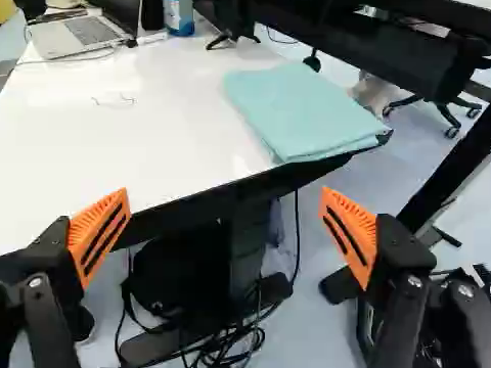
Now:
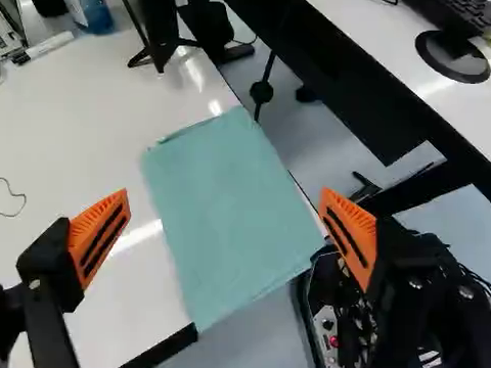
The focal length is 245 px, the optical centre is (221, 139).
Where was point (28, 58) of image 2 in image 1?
[136, 44]
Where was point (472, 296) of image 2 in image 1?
on the gripper
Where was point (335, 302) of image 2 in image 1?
hidden
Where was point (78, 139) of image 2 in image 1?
[172, 77]
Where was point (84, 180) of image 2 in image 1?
[178, 94]
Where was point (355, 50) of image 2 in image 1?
out of view
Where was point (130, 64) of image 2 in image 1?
[208, 47]
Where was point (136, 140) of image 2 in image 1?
[216, 79]
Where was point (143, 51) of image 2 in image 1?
[220, 37]
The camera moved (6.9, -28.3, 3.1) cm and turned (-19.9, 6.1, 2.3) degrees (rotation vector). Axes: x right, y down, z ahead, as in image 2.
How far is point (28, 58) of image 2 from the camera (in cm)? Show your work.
In image 1: (136, 44)
Lens distortion: small
With the camera's turn undone = (136, 44) rotated by (19.9, -6.1, -2.3) degrees = (73, -78)
Disparity in y = -78 − 58 = -136 px
Pixels from centre = -78 − 139 = -217 px
Depth = (focal length × move down − pixels from centre × move ahead) / disparity = (245 × (-28.3) − (-217) × 3.1) / (-136) = (-6933.5 − (-672.7)) / (-136) = -6260.8 / (-136) = 46.0 cm
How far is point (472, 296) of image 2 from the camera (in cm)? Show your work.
In image 1: it moves with the camera, so can't triangulate
Estimated depth ≈ 9.5 cm
